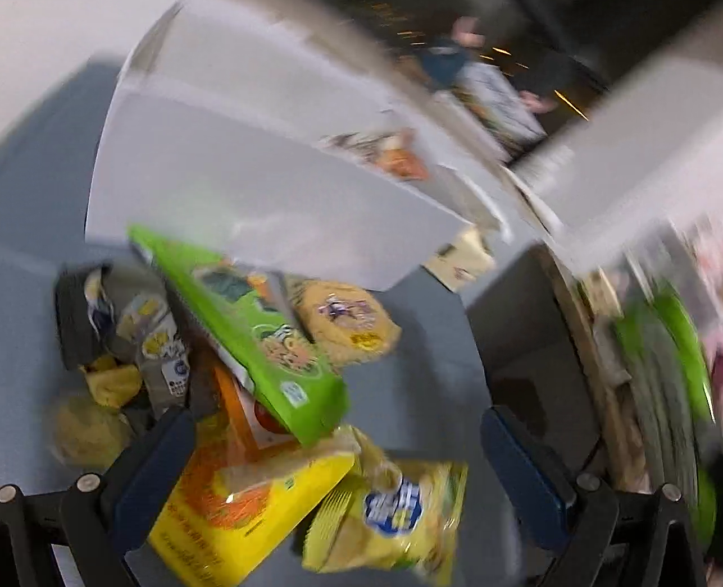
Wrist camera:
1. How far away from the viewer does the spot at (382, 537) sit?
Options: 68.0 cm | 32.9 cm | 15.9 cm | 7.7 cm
15.9 cm
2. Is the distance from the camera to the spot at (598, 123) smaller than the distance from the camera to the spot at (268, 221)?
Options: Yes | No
No
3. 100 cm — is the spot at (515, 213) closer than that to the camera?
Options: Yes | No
Yes
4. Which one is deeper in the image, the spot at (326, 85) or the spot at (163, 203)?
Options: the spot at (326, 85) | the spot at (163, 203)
the spot at (326, 85)
